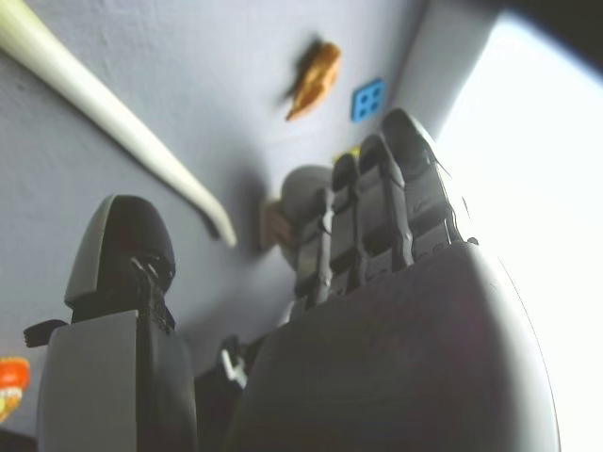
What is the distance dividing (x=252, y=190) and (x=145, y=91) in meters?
0.17

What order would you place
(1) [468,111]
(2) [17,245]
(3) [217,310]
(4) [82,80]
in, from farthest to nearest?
(3) [217,310] > (1) [468,111] > (2) [17,245] > (4) [82,80]

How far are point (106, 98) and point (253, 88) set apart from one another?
0.12 m

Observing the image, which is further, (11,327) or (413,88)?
(413,88)

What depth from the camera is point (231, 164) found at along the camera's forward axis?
1.129ft

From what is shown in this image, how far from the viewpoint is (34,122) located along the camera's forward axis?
207 mm

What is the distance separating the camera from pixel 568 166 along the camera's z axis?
37.2cm

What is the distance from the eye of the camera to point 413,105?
0.43 metres

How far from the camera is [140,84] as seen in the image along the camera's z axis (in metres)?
0.23

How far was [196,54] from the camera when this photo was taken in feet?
0.79

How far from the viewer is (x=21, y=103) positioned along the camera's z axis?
0.641 ft

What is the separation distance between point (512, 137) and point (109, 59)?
1.421 feet

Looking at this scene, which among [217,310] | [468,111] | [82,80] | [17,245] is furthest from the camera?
[217,310]

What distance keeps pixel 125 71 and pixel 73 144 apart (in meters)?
0.07

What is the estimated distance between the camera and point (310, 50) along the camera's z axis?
303 millimetres

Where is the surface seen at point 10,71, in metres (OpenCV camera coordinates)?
(-0.189, -0.103, 0.181)

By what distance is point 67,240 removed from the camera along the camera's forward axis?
287 mm

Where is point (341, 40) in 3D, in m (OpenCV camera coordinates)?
(0.020, -0.206, 0.318)

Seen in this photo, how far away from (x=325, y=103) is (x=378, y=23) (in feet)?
0.32

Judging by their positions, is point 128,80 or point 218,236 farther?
point 218,236

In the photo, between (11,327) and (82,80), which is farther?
(11,327)

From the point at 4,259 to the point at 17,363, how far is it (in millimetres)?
175

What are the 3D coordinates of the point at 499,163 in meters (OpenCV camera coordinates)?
(0.245, -0.107, 0.428)
